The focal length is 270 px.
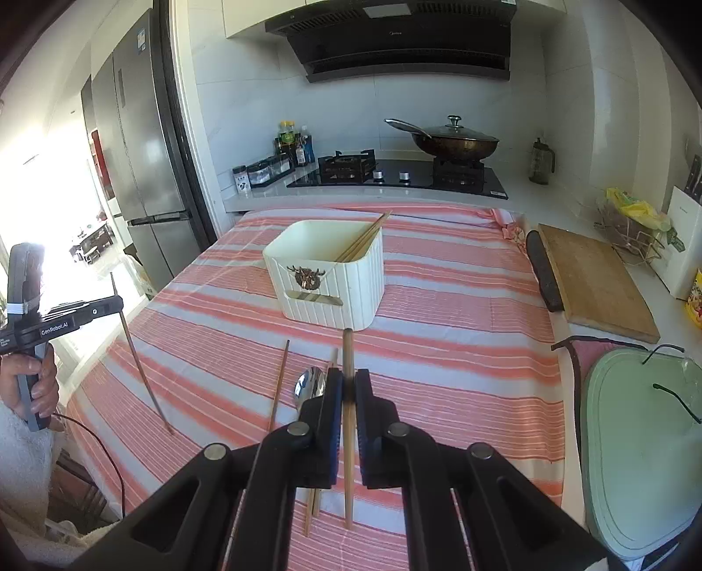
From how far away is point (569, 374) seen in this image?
0.246m

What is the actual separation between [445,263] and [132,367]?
0.668 metres

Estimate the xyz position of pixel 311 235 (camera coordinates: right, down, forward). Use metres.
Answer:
(-0.062, -0.121, 0.467)

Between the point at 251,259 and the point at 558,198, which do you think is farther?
the point at 558,198

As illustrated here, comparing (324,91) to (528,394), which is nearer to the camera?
(528,394)

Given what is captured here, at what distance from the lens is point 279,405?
327 mm

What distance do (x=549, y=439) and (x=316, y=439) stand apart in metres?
0.315

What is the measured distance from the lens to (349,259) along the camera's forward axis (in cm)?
42.1

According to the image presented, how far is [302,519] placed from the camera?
0.696ft

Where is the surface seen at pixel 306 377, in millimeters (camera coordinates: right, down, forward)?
(-52, 95, 335)

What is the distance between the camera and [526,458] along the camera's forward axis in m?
0.218

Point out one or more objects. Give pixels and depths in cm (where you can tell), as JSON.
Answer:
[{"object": "wok", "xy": [452, 143], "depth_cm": 68.1}, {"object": "dark strip", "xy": [544, 272], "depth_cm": 39.5}, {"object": "pale green tray", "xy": [641, 439]}, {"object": "fridge", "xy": [141, 141]}, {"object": "wooden cutting board", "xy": [592, 281]}]

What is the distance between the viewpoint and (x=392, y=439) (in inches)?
2.72

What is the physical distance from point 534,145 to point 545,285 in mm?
822

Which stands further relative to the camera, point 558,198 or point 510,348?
point 558,198

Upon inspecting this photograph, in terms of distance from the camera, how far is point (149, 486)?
0.223 meters

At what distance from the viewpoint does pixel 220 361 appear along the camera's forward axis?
1.290 ft

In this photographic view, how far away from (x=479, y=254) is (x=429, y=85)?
89.2cm
